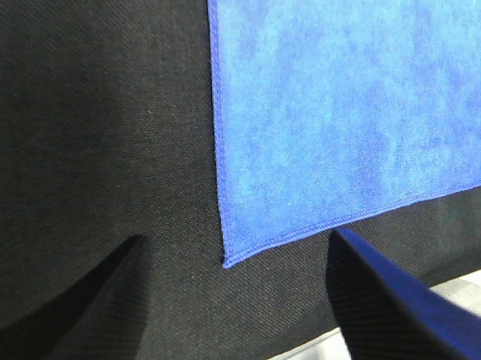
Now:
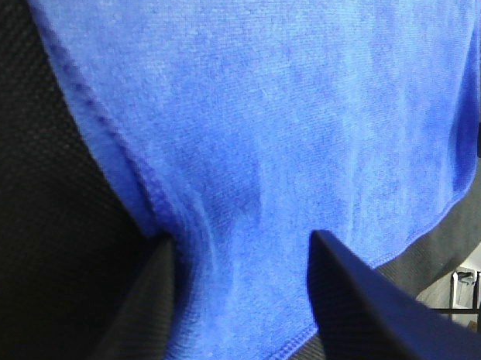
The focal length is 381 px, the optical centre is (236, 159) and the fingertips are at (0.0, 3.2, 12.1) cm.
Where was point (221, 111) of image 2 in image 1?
[304, 60]
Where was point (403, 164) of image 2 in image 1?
[445, 128]
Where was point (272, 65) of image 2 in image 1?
[336, 39]
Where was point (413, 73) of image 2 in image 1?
[454, 60]
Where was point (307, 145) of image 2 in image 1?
[358, 93]
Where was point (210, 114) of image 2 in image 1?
[297, 61]
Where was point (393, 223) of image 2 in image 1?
[433, 170]
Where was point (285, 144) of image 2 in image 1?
[343, 88]
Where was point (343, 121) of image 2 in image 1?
[385, 81]
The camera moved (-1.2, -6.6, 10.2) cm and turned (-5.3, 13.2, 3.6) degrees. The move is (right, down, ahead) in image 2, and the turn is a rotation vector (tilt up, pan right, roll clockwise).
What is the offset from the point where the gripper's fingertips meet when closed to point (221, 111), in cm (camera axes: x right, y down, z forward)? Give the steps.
Same point in image 1: (304, 60)
Lens distortion: small
Corrected for the turn = (304, 60) rotated by (5.3, -13.2, -3.6) degrees = (209, 21)
Shift in y = 21 − 111 = -90 px
Pixels from centre = 21 − 159 = -138 px
Depth = (focal length × move down − pixels from centre × move ahead) / shift = (381 × (-6.6) − (-138) × 10.2) / (-90) = (-2514.6 − (-1407.6)) / (-90) = -1107 / (-90) = 12.3 cm
Right of the camera = (x − centre x) × depth / focal length = (221 − 236) × 12.3 / 381 = -0.5 cm
Down from the camera = (y − centre y) × depth / focal length = (111 − 159) × 12.3 / 381 = -1.5 cm
Offset = (right, down, depth) − fingertips = (-0.5, -1.5, 12.3) − (0.0, 3.2, 12.1) = (-0.5, -4.7, 0.2) cm
Between the fingers? no
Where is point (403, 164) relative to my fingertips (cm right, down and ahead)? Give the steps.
Same point in image 1: (445, 128)
Lens distortion: small
Corrected for the turn = (445, 128) rotated by (5.3, -13.2, -3.6) degrees = (341, 87)
Shift in y = 87 − 164 = -77 px
Pixels from centre = 87 − 159 = -72 px
Depth = (focal length × move down − pixels from centre × move ahead) / shift = (381 × (-6.6) − (-72) × 10.2) / (-77) = (-2514.6 − (-734.4)) / (-77) = -1780.2 / (-77) = 23.1 cm
Right of the camera = (x − centre x) × depth / focal length = (403 − 236) × 23.1 / 381 = 10.1 cm
Down from the camera = (y − centre y) × depth / focal length = (164 − 159) × 23.1 / 381 = 0.3 cm
Offset = (right, down, depth) − fingertips = (10.1, 0.3, 23.1) − (0.0, 3.2, 12.1) = (10.1, -2.9, 11.0) cm
Between the fingers? no
